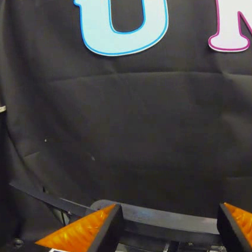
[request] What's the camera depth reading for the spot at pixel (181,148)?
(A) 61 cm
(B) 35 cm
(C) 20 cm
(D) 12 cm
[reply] (A)
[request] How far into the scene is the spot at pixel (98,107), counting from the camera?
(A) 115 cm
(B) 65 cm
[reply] (B)
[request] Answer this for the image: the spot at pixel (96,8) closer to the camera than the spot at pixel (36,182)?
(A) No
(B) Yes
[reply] (B)
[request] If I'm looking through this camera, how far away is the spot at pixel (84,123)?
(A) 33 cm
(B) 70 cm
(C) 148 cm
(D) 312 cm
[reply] (B)
